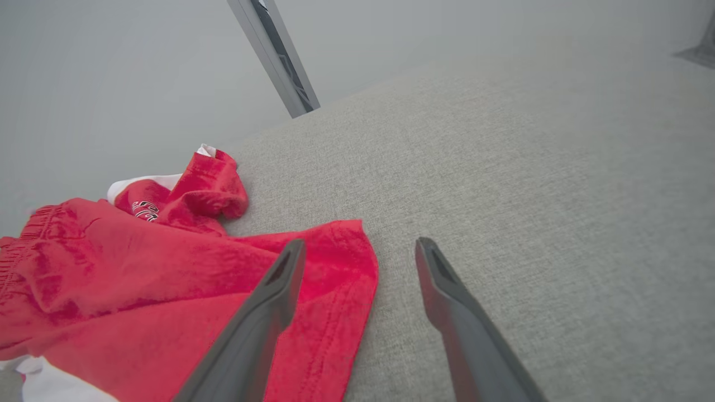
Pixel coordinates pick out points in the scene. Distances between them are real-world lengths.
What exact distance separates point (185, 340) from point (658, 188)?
0.735ft

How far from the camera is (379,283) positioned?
12.7 cm

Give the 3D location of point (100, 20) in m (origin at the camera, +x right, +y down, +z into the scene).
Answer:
(-0.426, -0.300, 0.439)

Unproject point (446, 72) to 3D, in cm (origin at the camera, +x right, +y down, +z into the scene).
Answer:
(8.4, -11.7, 25.4)

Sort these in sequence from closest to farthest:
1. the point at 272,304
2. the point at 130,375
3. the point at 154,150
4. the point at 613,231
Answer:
1. the point at 272,304
2. the point at 613,231
3. the point at 130,375
4. the point at 154,150

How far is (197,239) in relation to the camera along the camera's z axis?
152 millimetres

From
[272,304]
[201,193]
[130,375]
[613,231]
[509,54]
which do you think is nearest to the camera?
[272,304]

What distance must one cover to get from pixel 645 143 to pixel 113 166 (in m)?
0.84

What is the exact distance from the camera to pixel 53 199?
63.5 centimetres

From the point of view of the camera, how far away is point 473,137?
174 mm

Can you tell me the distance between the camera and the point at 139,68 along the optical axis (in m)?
0.49

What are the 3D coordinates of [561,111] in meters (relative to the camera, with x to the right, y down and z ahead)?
(0.124, -0.053, 0.163)

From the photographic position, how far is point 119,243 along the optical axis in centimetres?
17.3

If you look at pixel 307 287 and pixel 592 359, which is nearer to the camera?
pixel 592 359

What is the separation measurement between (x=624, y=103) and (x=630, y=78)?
1.18 inches

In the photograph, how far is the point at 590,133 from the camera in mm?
144

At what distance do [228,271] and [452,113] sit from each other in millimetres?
179

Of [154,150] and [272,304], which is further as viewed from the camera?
[154,150]

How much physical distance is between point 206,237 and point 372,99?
7.69 inches

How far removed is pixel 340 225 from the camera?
0.14 metres

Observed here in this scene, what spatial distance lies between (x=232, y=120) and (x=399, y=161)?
1.694 feet

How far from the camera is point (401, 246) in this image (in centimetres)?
13.6

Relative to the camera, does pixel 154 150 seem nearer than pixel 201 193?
No
